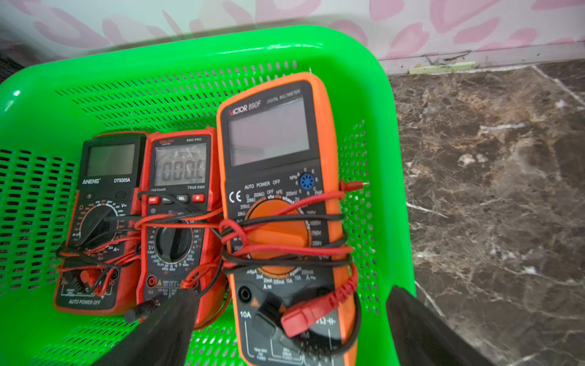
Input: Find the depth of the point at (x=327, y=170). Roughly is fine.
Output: 12 centimeters
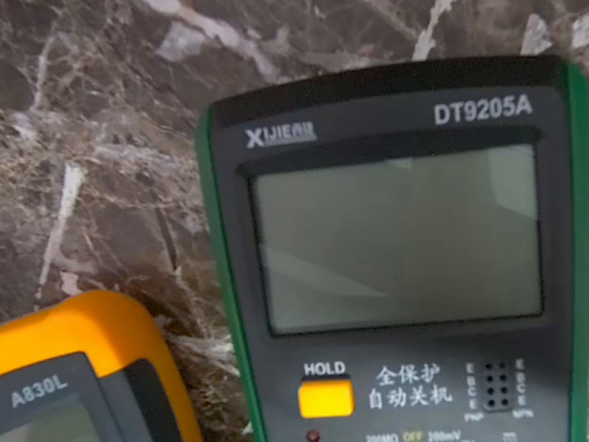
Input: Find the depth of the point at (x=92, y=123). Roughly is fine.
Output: 17 centimeters
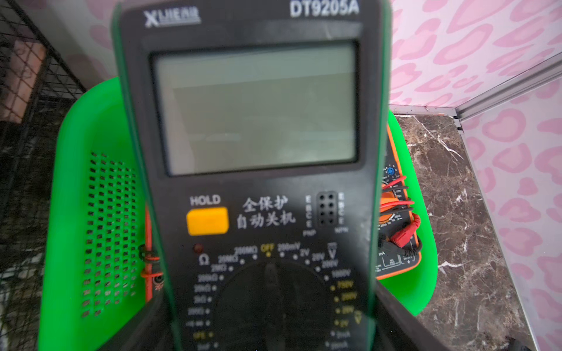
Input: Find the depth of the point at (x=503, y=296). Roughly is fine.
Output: 39 centimeters
